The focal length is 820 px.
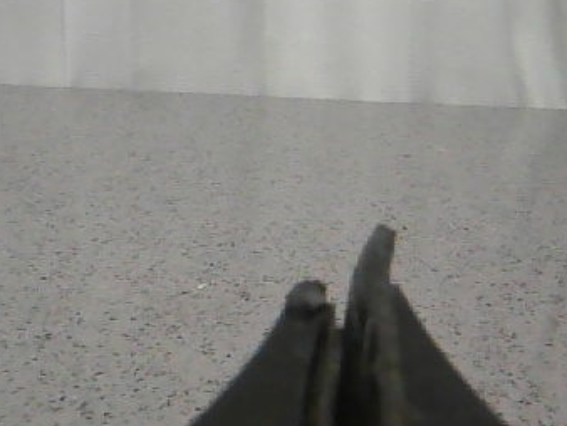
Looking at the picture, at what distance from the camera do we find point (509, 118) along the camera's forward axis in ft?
2.43

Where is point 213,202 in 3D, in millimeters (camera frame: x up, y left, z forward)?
(7, 42, 509)

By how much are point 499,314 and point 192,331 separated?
138 mm

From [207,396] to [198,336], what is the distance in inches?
1.81

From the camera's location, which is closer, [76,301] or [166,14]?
[76,301]

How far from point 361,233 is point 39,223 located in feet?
0.58

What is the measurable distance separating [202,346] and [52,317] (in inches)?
2.72

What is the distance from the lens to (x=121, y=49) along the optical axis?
0.78 metres

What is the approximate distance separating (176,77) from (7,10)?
161 millimetres

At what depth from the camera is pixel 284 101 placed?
0.78 metres

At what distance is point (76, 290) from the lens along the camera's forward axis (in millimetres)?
392

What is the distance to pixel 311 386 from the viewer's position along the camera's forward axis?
92 millimetres

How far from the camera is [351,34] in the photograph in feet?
2.52

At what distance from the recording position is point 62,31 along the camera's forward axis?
2.535ft

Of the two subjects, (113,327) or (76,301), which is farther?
(76,301)

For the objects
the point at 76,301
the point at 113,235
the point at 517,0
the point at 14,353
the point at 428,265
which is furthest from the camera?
the point at 517,0

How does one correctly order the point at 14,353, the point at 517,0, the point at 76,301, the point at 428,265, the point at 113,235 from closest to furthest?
the point at 14,353 → the point at 76,301 → the point at 428,265 → the point at 113,235 → the point at 517,0

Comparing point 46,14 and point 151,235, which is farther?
point 46,14

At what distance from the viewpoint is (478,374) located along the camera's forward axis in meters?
0.33

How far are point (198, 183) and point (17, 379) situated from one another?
0.784 ft

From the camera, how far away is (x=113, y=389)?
315 millimetres

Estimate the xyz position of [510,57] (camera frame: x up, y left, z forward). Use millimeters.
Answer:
(150, -219, 772)

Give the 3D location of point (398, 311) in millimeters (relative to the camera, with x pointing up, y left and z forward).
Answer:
(-13, -15, 107)
